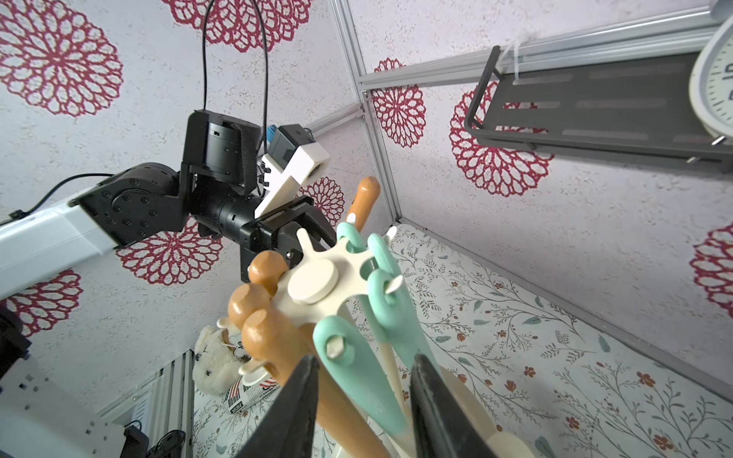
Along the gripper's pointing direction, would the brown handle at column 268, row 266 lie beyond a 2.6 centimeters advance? Yes
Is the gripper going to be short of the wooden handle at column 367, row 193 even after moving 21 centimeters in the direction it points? No
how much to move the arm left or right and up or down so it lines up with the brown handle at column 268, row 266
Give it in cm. 5.5 centimeters to the left; 0.3 centimeters up
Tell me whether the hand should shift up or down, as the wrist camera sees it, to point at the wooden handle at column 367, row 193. Up
